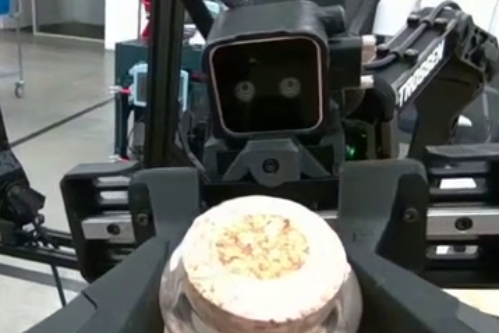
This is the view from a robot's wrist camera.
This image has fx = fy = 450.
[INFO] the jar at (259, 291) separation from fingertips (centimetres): 3.3
